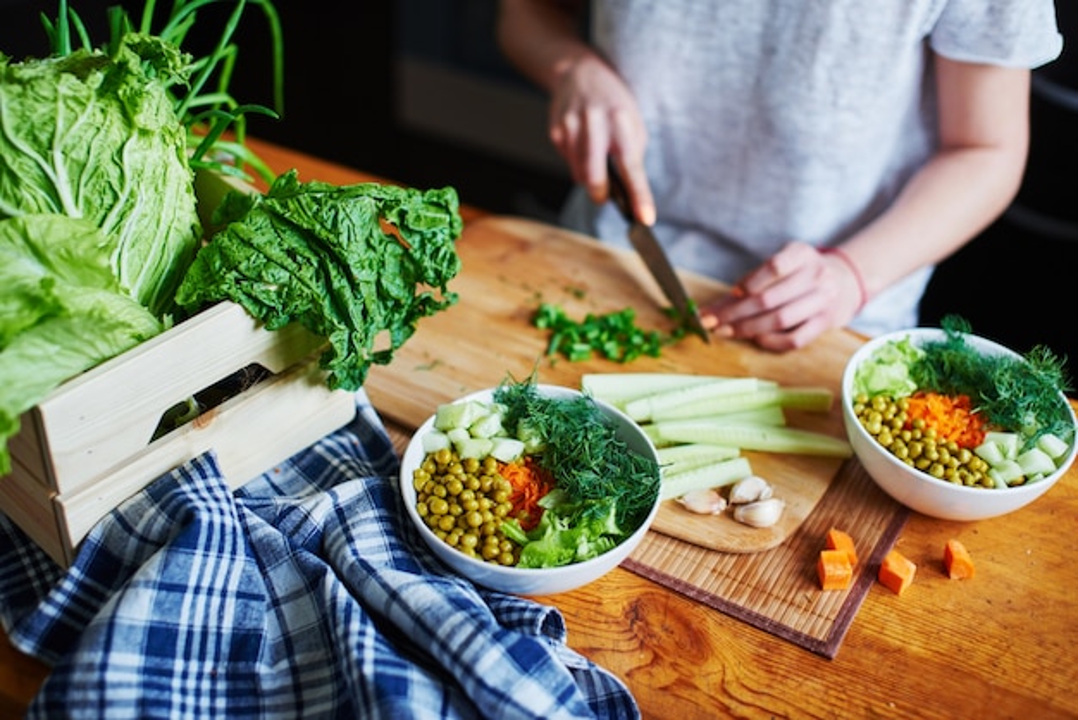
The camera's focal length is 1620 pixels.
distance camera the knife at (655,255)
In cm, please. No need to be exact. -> 133 centimeters
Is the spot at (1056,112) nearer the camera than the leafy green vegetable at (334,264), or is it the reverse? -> the leafy green vegetable at (334,264)
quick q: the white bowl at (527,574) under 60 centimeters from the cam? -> nope
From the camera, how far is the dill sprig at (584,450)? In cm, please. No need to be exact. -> 106 centimeters
